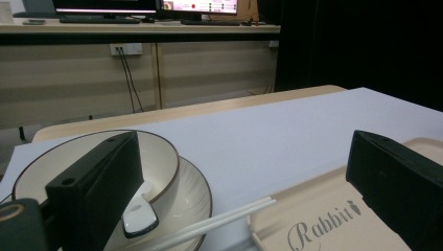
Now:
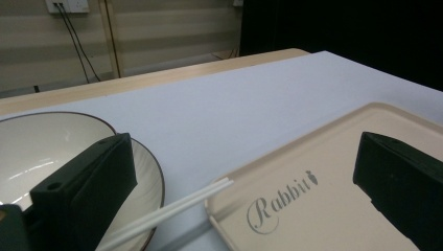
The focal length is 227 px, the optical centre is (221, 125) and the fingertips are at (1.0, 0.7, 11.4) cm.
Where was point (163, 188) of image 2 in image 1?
[212, 201]
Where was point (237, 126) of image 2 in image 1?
[276, 153]
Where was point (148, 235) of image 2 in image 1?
[198, 241]
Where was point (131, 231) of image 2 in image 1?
[181, 236]
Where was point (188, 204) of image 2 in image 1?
[233, 217]
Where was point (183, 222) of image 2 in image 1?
[229, 235]
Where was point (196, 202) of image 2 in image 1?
[243, 215]
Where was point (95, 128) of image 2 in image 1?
[158, 145]
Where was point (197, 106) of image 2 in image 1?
[237, 134]
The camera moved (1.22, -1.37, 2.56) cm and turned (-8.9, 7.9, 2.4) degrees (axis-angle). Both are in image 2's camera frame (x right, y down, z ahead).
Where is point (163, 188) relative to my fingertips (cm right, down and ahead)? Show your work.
Match in image 1: (212, 201)
Lens distortion: small
Corrected for the turn = (212, 201) rotated by (8.9, -7.9, -2.4) degrees = (184, 165)
Parallax in y = 165 - 188 = -23 px
Pixels from centre = 165 - 125 = 40 px
Depth = (focal length × move down - pixels from centre × move ahead) / parallax = (227 × (-1.37) - 40 × 2.56) / (-23) = (-310.99 - 102.4) / (-23) = -413.39 / (-23) = 18.0 cm
Right of the camera = (x - centre x) × depth / focal length = (163 - 221) × 18.0 / 227 = -4.6 cm
Down from the camera = (y - centre y) × depth / focal length = (188 - 125) × 18.0 / 227 = 5.0 cm
From the fingertips = (right, down, depth) - fingertips = (-4.6, 5.0, 18.0) - (1.0, 0.7, 11.4) = (-5.6, 4.3, 6.6) cm
Would closing now pinch that exact spot? no
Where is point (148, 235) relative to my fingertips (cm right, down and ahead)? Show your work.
Match in image 1: (198, 241)
Lens distortion: small
Corrected for the turn = (198, 241) rotated by (8.9, -7.9, -2.4) degrees = (172, 203)
Parallax in y = 203 - 235 = -32 px
Pixels from centre = 203 - 125 = 78 px
Depth = (focal length × move down - pixels from centre × move ahead) / parallax = (227 × (-1.37) - 78 × 2.56) / (-32) = (-310.99 - 199.68) / (-32) = -510.67 / (-32) = 16.0 cm
Right of the camera = (x - centre x) × depth / focal length = (148 - 221) × 16.0 / 227 = -5.1 cm
Down from the camera = (y - centre y) × depth / focal length = (235 - 125) × 16.0 / 227 = 7.8 cm
From the fingertips = (right, down, depth) - fingertips = (-5.1, 7.8, 16.0) - (1.0, 0.7, 11.4) = (-6.1, 7.1, 4.6) cm
Would closing now pinch that exact spot? no
